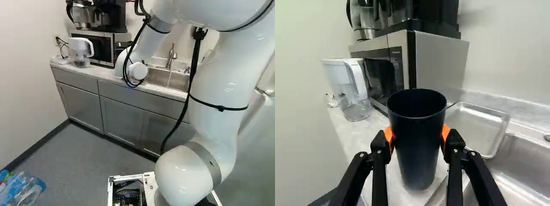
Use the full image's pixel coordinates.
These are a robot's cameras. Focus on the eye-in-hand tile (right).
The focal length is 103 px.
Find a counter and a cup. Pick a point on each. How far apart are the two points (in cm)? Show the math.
Counter: at (353, 133), depth ≈ 40.2 cm
Cup: at (416, 146), depth ≈ 11.9 cm
Gap across the image ≈ 25.6 cm
Depth gap = 40.2 - 11.9 = 28.3 cm
Total distance = √(gap across the image² + depth gap²) = √(25.6² + 28.3²) = 38.2 cm
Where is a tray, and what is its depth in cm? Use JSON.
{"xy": [475, 126], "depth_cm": 42.6}
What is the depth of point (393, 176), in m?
0.25
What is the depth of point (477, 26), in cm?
47.4
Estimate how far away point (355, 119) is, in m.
0.47
